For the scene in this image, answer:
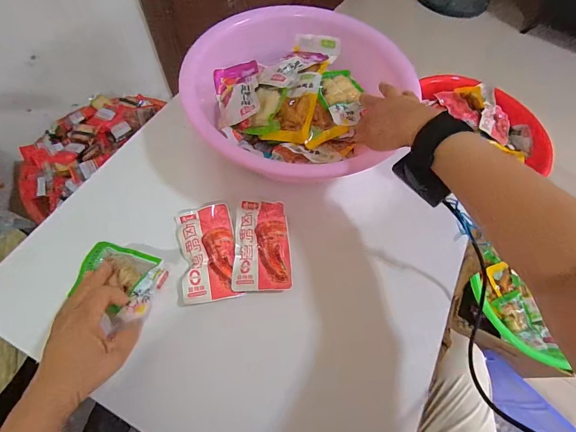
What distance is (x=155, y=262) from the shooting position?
1.330 ft

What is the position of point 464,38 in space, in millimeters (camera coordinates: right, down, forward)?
(963, -966, 1706)

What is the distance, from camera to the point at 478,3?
170.5cm

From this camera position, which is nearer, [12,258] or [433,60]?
[12,258]

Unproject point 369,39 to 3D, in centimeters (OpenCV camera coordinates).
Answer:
(13.6, -29.4, 52.3)

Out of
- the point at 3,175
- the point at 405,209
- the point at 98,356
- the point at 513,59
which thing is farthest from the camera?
the point at 513,59

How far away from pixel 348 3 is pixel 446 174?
1.955 metres

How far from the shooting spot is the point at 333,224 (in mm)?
451

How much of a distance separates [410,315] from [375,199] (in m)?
0.182

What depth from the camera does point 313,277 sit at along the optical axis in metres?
0.421

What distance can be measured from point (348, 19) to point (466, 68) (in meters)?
1.653

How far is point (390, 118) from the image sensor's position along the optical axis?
365 mm

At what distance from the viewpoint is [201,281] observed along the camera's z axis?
40.8 centimetres

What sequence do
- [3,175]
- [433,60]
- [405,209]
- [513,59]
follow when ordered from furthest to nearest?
[433,60] → [513,59] → [3,175] → [405,209]

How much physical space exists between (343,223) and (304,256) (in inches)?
3.02

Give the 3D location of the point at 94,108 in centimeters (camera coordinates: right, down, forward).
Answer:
(-43.3, -24.1, 70.1)

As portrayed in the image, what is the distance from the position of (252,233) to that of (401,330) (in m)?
0.235

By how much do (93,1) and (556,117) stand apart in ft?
7.532

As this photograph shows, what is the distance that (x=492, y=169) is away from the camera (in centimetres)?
27.8

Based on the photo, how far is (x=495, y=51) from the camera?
167.7 cm

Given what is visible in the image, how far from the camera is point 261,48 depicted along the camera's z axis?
1.833 feet

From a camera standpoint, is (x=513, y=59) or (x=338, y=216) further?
(x=513, y=59)

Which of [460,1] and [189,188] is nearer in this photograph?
[189,188]
